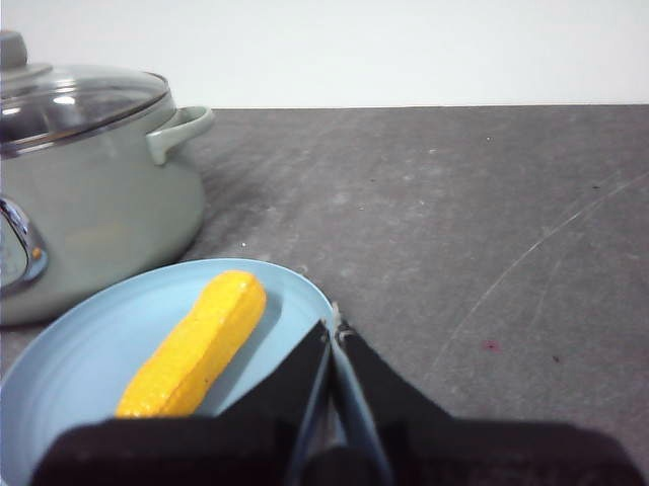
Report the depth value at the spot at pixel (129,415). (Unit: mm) 230
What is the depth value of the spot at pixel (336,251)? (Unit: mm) 404
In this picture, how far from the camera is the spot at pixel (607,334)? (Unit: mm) 291
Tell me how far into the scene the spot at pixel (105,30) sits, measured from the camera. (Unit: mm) 830
